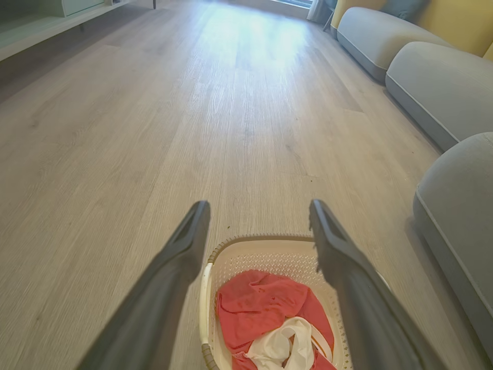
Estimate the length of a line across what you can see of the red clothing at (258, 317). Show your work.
Actual size: about 19.2 cm
Opposite edges: (221, 328), (318, 301)
Apparent size = sqrt((318 - 221)^2 + (328 - 301)^2) = 101 px
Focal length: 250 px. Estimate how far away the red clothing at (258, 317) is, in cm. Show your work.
Depth = focal length * actual size / apparent size = 250 * 19.2 / 101 = 47.5 cm
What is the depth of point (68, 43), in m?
1.34
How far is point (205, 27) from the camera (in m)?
2.10
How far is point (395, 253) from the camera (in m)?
0.70
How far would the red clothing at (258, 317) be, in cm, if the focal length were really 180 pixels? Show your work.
Depth = focal length * actual size / apparent size = 180 * 19.2 / 101 = 34.2 cm
